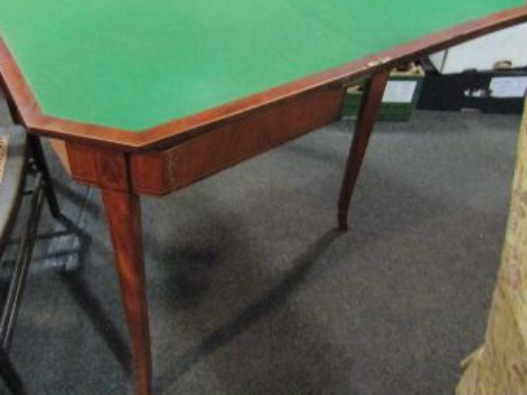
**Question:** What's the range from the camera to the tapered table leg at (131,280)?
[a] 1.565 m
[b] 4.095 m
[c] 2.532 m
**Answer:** [a]

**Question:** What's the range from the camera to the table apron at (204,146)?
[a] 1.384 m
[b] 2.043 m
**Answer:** [a]

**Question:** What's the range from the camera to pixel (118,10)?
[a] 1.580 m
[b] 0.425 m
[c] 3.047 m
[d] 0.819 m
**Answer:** [a]

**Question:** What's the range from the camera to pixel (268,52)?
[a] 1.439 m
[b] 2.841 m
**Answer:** [a]

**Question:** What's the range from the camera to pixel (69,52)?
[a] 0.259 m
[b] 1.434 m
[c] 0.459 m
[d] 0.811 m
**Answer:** [b]

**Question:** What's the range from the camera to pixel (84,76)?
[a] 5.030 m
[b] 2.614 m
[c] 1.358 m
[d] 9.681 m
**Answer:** [c]

